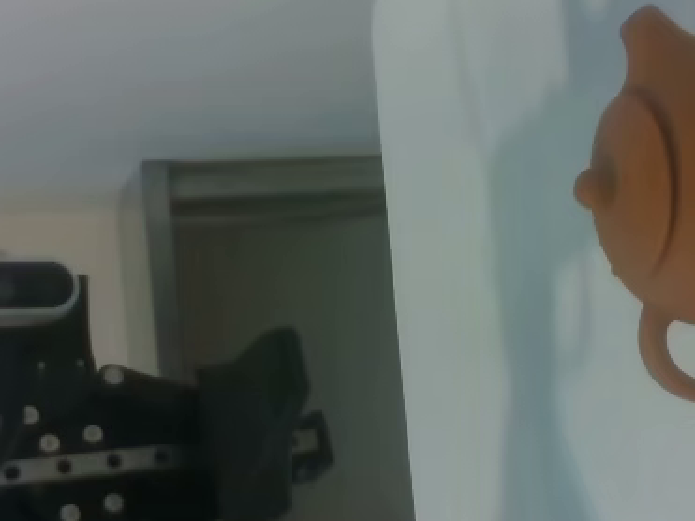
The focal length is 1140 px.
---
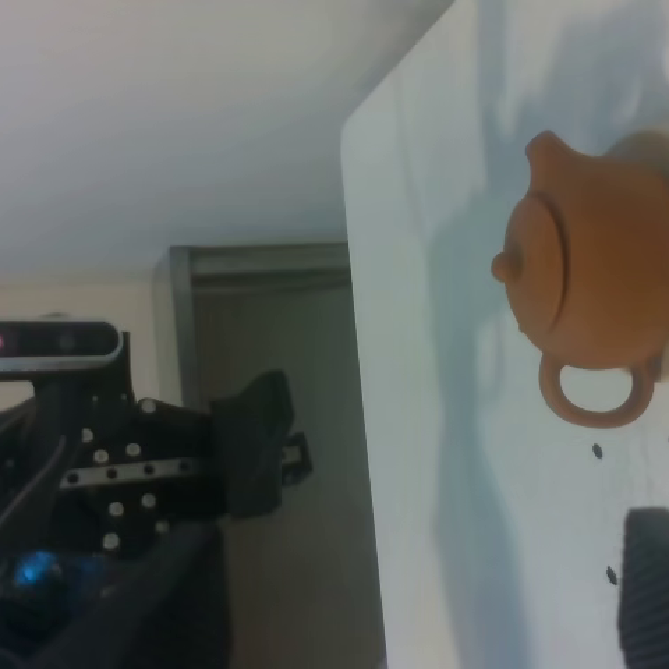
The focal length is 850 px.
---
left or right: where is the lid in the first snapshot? right
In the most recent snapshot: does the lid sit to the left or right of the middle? right
